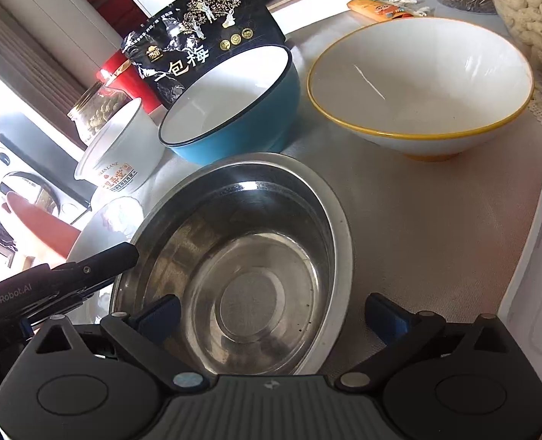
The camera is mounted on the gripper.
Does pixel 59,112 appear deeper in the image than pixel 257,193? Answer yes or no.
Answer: Yes.
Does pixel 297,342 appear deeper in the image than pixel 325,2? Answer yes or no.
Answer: No.
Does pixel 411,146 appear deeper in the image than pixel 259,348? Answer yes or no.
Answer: No.
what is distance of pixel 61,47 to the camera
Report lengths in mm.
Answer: 980 mm.
